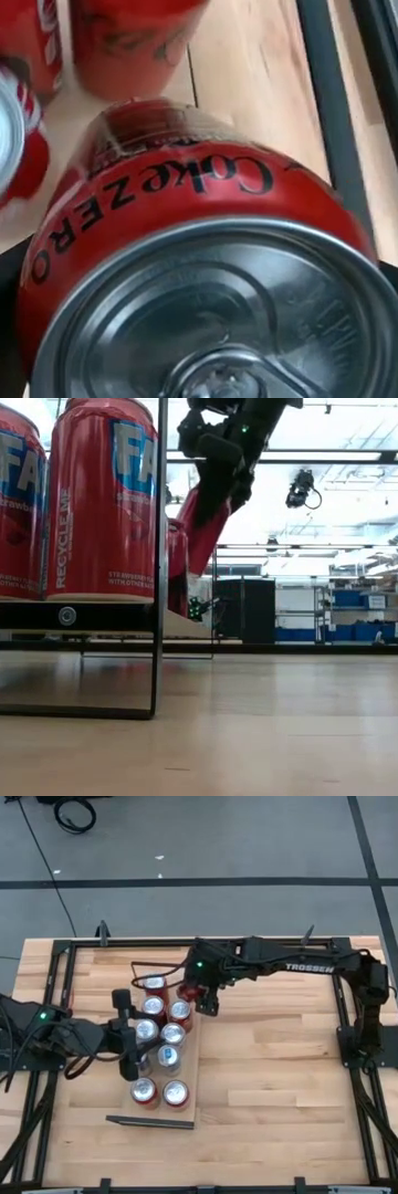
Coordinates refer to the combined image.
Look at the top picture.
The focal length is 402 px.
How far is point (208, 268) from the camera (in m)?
0.062
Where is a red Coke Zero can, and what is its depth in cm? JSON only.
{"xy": [196, 262], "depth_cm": 6.1}
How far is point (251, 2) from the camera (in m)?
0.337
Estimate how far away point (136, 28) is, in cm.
16.7
